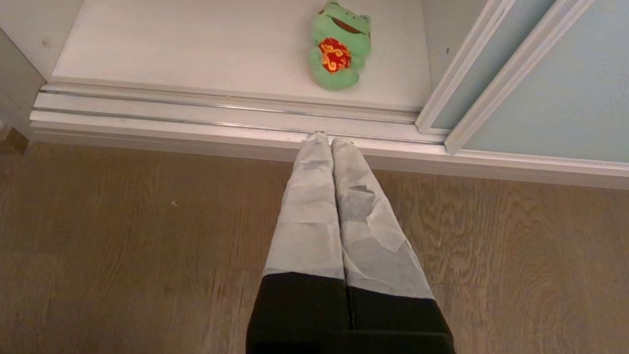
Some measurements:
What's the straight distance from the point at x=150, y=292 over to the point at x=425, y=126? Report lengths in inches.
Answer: roughly 22.6 in
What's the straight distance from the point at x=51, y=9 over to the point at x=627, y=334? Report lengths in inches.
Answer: roughly 47.7 in
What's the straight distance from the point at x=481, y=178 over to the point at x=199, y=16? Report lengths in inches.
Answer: roughly 26.8 in
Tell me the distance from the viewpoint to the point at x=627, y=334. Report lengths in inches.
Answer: roughly 27.9 in
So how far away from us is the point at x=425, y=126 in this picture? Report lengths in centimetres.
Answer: roughly 71.7 cm
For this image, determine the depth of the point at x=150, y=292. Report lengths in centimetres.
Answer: roughly 64.4 cm
